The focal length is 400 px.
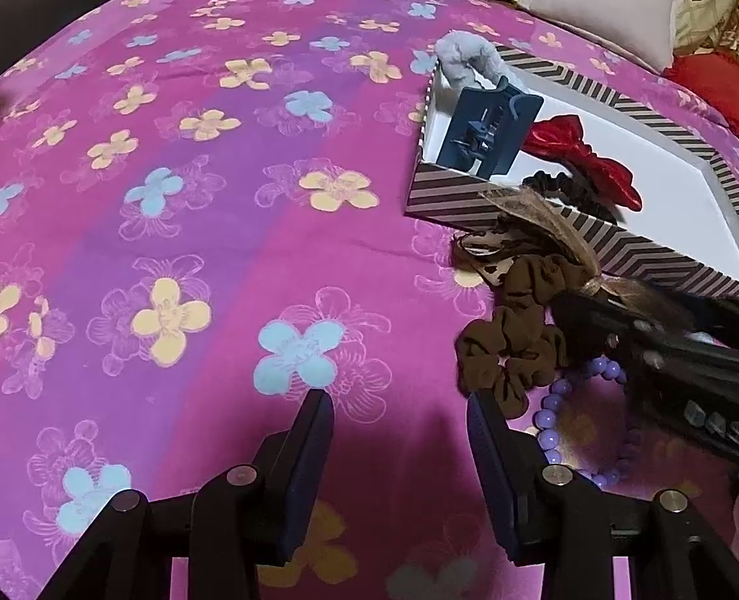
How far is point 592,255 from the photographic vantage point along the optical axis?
16.6cm

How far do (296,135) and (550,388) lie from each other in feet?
0.696

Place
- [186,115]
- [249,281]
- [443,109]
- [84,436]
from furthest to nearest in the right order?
[443,109], [186,115], [249,281], [84,436]

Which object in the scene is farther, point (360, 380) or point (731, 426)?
point (360, 380)

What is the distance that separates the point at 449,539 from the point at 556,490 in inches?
3.30

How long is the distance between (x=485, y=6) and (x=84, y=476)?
2.429 ft

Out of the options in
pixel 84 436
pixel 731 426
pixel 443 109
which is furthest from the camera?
pixel 443 109

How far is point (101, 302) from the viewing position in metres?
0.165

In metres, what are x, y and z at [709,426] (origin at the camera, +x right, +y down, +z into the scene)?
(0.097, 0.037, 0.080)

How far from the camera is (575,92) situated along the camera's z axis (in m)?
0.316

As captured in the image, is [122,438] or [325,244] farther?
[325,244]

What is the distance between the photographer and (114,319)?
0.530 feet

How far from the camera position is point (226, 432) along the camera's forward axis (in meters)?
0.145

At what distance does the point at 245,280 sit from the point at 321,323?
1.67 inches

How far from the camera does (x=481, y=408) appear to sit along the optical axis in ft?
0.340

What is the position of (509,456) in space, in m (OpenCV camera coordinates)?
(0.031, 0.036, 0.082)

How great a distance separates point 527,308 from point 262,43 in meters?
0.344

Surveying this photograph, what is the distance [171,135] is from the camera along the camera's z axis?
0.769 feet

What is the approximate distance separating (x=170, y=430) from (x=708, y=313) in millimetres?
248

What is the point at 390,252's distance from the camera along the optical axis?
20.1 cm

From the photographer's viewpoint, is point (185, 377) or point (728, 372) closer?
point (728, 372)

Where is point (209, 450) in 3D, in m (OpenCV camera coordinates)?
(-0.063, 0.058, 0.140)

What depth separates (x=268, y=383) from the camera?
0.158 m
